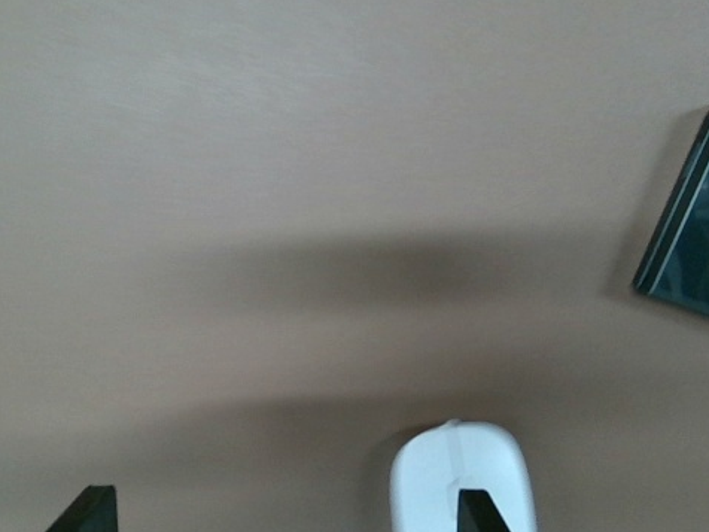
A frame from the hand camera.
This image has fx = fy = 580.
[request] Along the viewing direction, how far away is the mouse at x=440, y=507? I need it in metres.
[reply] 0.251 metres
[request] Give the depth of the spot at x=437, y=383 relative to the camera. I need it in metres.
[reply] 0.254 metres
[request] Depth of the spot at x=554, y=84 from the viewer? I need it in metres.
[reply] 0.234 metres
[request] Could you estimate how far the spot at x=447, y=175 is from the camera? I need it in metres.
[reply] 0.238 metres
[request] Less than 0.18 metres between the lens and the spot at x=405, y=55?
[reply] no
